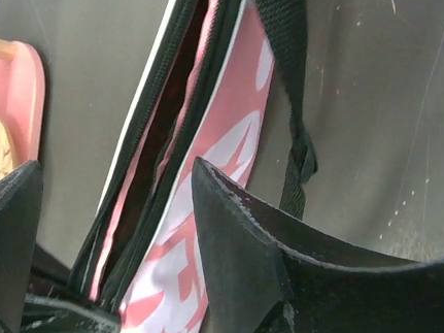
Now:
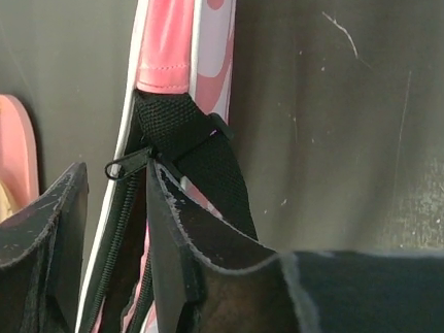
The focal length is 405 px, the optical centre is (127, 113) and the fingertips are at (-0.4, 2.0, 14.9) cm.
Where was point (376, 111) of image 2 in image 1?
[406, 65]
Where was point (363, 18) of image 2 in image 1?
out of view
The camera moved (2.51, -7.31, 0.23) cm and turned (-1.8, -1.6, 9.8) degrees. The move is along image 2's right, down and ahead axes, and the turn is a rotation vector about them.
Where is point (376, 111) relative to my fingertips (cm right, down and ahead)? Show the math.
Match in image 1: (406, 65)
Lens distortion: small
Corrected for the turn = (406, 65) rotated by (1.8, 1.6, -9.8) degrees = (411, 2)
Disparity in y = 2 - 111 = -109 px
Pixels from centre = 2 - 113 = -111 px
Depth = (focal length * move down - pixels from centre * move ahead) / disparity = (405 * (-7.31) - (-111) * 0.23) / (-109) = (-2960.55 - (-25.53)) / (-109) = -2935.02 / (-109) = 26.9 cm
Right of the camera ≈ 16.7 cm
Down from the camera ≈ -0.1 cm
From the fingertips = (right, down, depth) - fingertips = (16.7, -0.1, 26.9) - (-0.4, 2.0, 14.9) = (17.1, -2.1, 12.0) cm
Between the fingers? no
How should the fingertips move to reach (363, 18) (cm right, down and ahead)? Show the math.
Match in image 1: out of view, so can't triangulate
Depth by eye ≈ 26.8 cm
Right of the camera ≈ 15.8 cm
Down from the camera ≈ -6.4 cm
From the fingertips = (right, down, depth) - fingertips = (15.8, -6.4, 26.8) - (-0.4, 2.0, 14.9) = (16.2, -8.4, 11.9) cm
Between the fingers? no
